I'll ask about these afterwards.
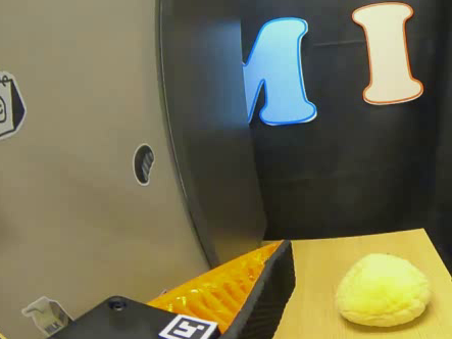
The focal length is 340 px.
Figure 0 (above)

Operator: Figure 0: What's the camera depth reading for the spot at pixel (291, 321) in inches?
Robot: ~22.0 inches
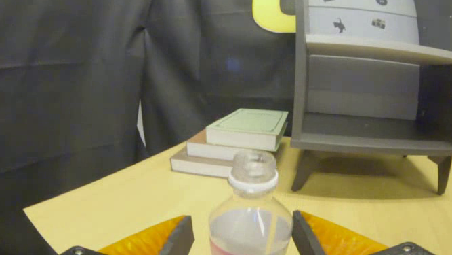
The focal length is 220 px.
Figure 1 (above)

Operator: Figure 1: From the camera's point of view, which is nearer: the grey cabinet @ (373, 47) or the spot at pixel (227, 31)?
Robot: the grey cabinet @ (373, 47)
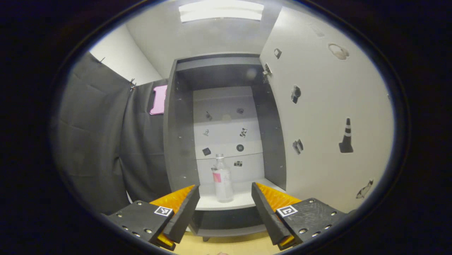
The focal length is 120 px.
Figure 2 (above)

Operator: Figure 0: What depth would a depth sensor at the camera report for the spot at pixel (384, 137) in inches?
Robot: ~29.7 inches
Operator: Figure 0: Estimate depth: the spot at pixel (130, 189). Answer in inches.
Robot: ~12.1 inches
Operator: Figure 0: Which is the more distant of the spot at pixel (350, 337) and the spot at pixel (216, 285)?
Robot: the spot at pixel (350, 337)
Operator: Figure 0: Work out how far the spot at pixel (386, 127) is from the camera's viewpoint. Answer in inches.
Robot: ~29.3 inches
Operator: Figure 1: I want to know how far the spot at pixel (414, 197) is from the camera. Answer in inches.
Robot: ~13.1 inches
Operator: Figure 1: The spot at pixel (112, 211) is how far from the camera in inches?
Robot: ~14.6 inches
